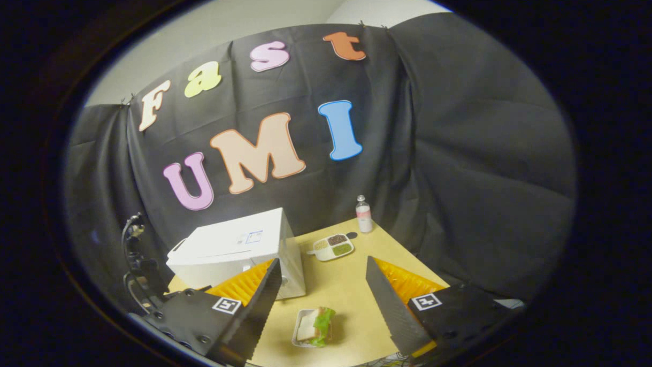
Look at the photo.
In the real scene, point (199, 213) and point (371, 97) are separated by 108.0 cm, point to point.
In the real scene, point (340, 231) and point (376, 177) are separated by 34.8 cm, point to point.
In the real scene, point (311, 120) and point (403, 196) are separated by 67.5 cm, point to point.
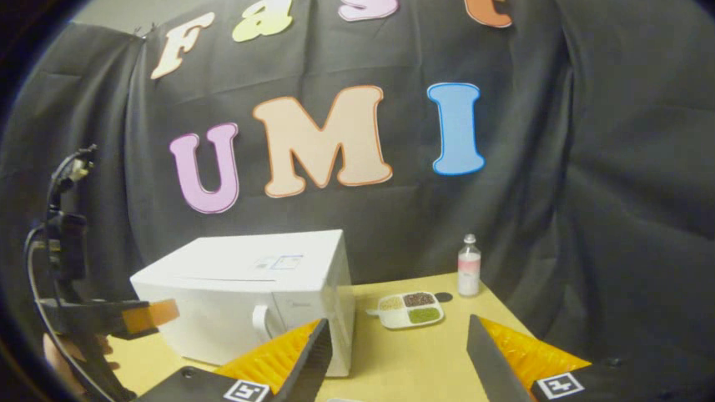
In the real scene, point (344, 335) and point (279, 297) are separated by 18.3 cm, point to point.
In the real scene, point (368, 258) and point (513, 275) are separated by 52.2 cm, point to point.
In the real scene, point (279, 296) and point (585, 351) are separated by 103.8 cm, point to point.
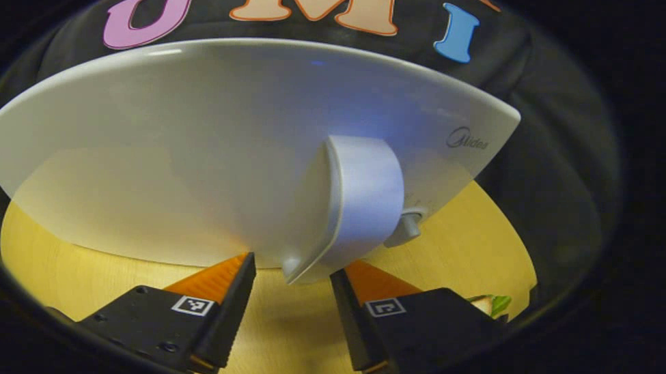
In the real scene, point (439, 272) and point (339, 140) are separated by 28.6 cm, point to point.
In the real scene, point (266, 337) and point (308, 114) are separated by 21.4 cm, point to point.
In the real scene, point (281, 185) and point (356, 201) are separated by 4.1 cm, point to point.
